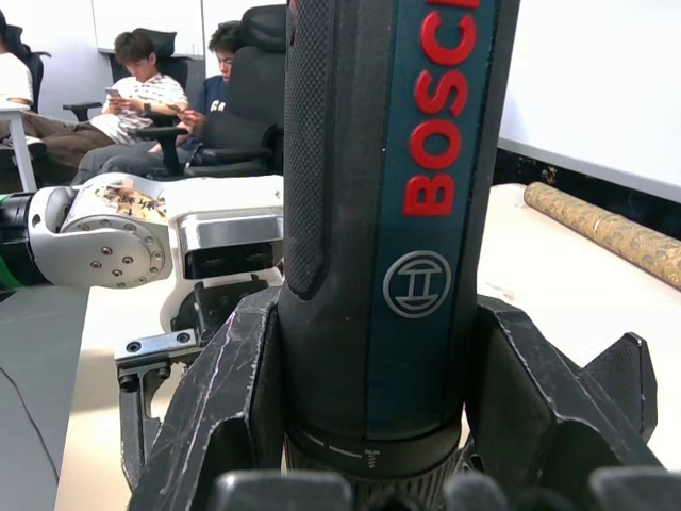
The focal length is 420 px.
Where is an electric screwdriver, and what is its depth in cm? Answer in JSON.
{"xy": [396, 82], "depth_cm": 5.9}
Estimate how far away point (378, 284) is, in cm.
6.5
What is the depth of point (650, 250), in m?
0.507
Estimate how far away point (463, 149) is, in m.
0.063
